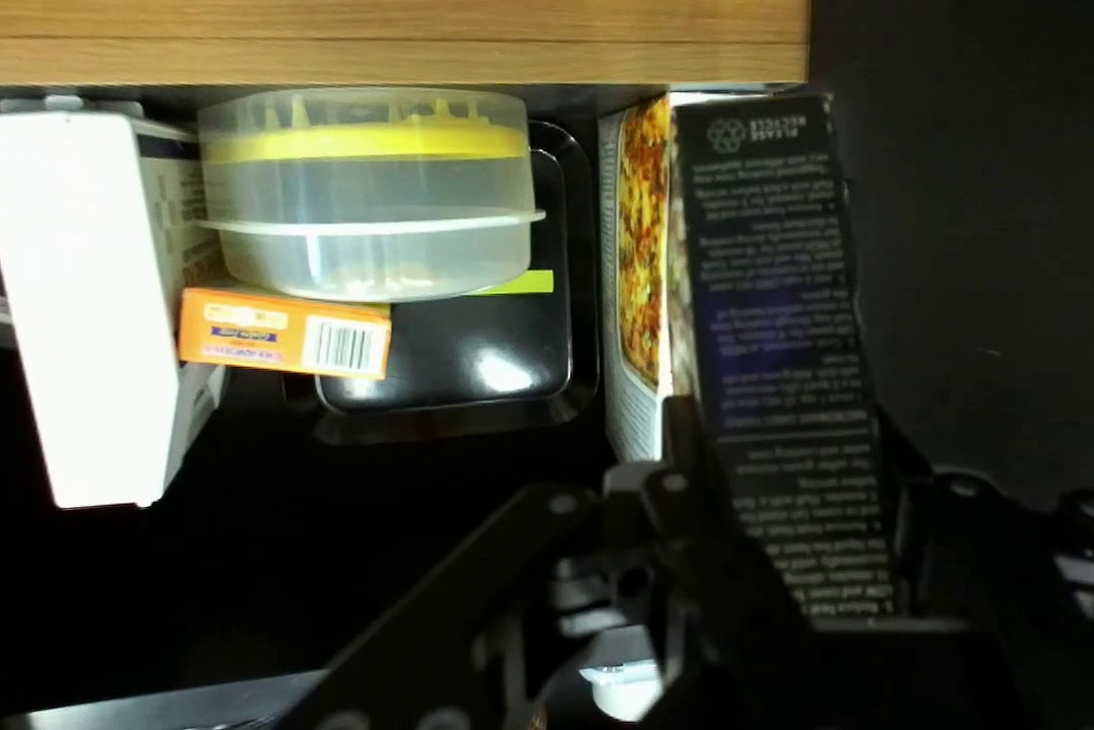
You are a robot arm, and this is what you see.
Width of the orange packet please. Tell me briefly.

Looks like 4 centimeters.

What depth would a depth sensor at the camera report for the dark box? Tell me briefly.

Estimated at 14 centimeters.

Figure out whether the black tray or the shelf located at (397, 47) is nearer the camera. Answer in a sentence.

Pretty sure it's the shelf.

